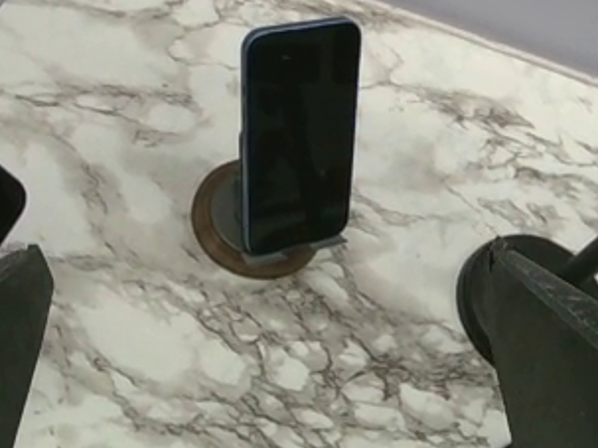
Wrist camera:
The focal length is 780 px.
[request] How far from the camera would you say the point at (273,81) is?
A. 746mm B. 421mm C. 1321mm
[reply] B
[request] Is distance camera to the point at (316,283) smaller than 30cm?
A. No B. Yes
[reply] A
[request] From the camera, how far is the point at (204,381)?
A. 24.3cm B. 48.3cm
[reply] B
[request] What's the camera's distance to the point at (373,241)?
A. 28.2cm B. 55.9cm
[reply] B
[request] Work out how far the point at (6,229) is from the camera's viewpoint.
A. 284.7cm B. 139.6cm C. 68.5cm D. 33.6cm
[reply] D
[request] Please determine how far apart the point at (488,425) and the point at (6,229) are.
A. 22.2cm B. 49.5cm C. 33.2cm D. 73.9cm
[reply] C
